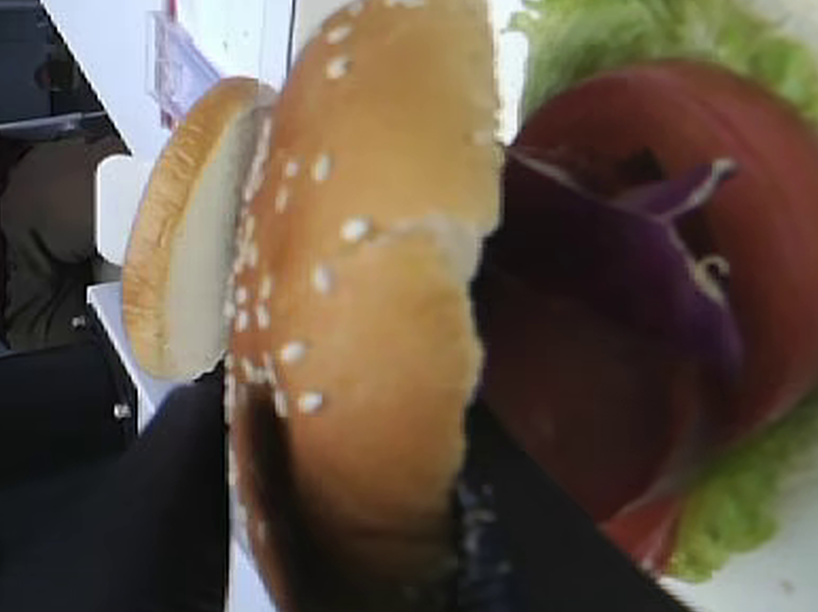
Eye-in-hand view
**Question:** Horizontal and vertical move so the jaws point at the bun at <365, 257>?
A. right by 0.3 centimetres / down by 3.5 centimetres B. right by 0.3 centimetres / up by 3.5 centimetres
**Answer:** B. right by 0.3 centimetres / up by 3.5 centimetres

